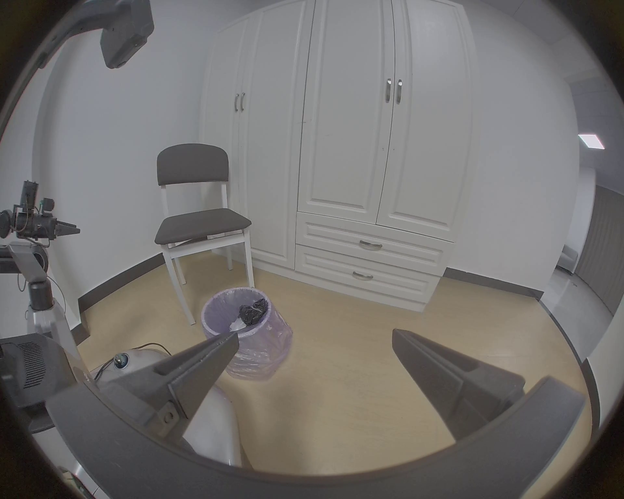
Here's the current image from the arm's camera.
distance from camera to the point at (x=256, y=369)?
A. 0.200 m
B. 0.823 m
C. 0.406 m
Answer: C
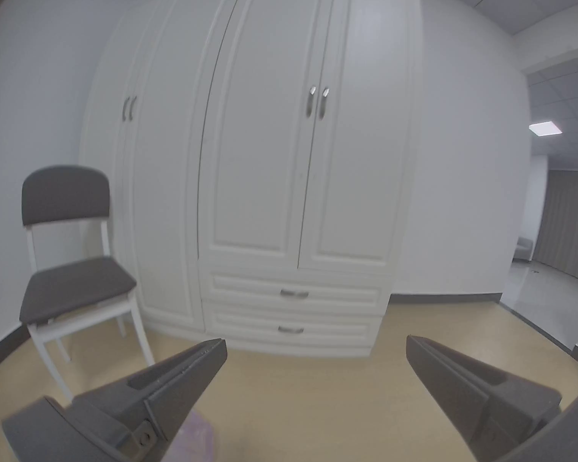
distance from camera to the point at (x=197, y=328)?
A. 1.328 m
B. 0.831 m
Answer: B
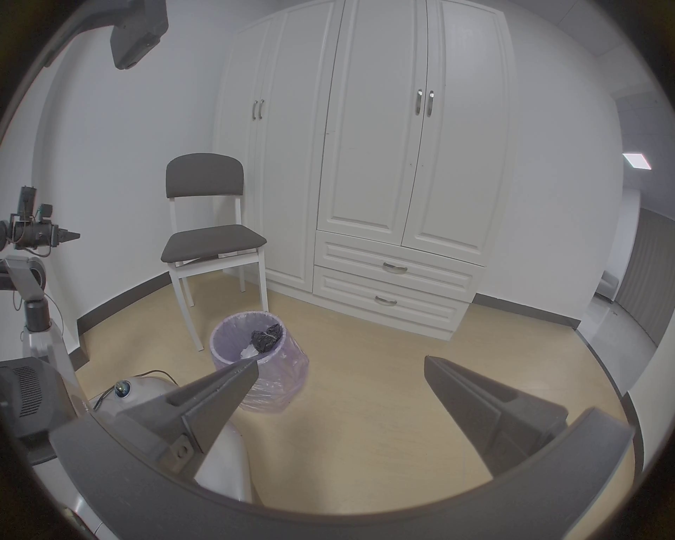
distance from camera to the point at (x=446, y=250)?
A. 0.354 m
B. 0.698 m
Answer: B
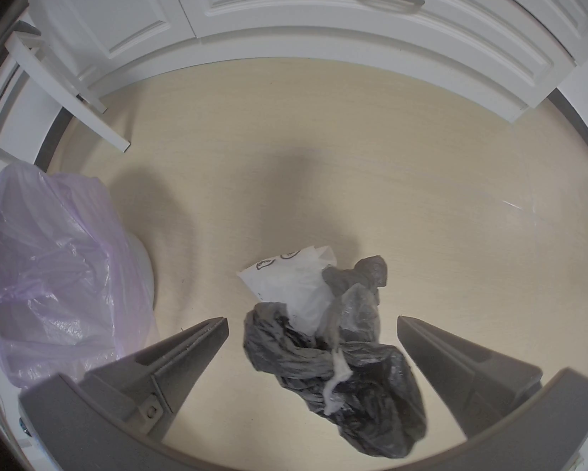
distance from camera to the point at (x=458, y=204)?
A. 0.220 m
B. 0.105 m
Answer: A
